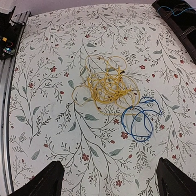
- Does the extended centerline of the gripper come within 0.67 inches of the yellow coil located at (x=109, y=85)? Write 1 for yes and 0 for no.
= 0
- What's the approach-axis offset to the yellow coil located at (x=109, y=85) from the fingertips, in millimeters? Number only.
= 263
